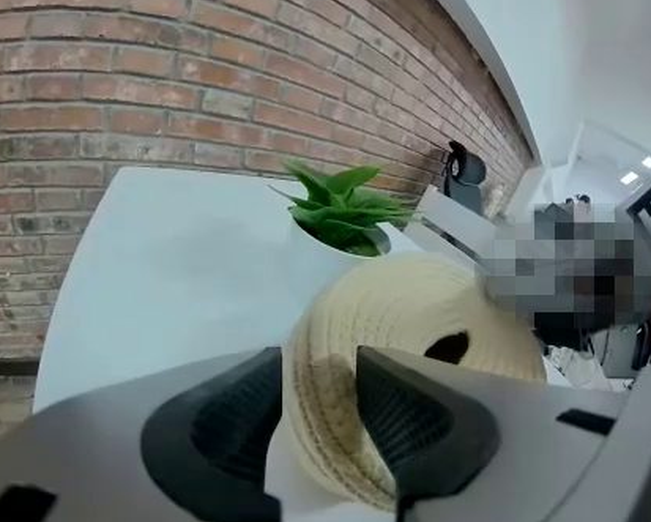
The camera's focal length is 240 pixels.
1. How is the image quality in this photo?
The scene is brightly lit but a little soft, with wide-angle distortion and a pixelated patch on the right.
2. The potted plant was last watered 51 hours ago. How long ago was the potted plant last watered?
It was last watered 51 hours ago.
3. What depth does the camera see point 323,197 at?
203 millimetres
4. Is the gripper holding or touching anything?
It appears to be gripping the edge of a cream-coloured woven basket.
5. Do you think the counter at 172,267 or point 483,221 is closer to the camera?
The counter at 172,267
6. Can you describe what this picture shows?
A gripper with two dark fingers is at a cream woven basket on a white table, with a green plant in a white pot behind it and a brick wall in the background.
